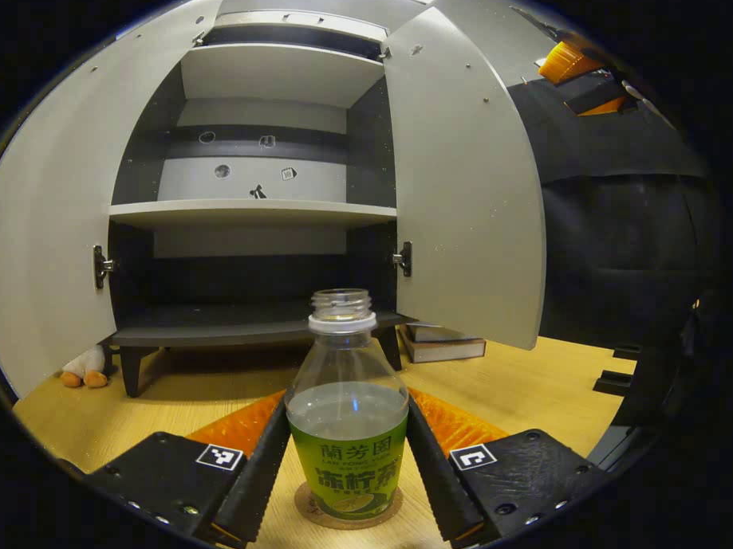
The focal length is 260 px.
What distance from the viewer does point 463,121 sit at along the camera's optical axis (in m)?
0.270

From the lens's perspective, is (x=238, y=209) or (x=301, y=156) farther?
(x=301, y=156)

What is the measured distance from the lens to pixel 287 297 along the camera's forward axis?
603 millimetres

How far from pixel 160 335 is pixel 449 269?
0.407 metres

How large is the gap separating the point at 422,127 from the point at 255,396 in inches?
22.04

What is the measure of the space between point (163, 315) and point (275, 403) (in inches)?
15.79

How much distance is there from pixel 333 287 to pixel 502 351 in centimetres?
46.2

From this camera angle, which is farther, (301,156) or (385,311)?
(301,156)

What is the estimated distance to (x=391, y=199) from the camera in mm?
452

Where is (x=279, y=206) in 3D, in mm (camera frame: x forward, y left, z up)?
(322, 115, 104)

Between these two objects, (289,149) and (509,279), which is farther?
(289,149)

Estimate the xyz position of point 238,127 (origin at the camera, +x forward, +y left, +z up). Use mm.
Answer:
(494, 317, 428)

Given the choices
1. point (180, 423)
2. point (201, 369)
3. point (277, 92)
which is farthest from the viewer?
point (277, 92)

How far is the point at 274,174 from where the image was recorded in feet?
1.845

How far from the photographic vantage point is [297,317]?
0.429 metres

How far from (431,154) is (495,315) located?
10.58 inches

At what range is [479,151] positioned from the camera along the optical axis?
10.29 inches

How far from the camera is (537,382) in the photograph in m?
0.363

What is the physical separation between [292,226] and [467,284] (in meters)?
0.408

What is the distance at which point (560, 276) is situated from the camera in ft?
2.920

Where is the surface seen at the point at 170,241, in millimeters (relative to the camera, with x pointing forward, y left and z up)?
(455, 441, 91)

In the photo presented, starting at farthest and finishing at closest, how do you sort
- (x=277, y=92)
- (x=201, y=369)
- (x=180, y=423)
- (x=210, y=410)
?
(x=277, y=92)
(x=201, y=369)
(x=210, y=410)
(x=180, y=423)

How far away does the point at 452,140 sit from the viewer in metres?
0.296
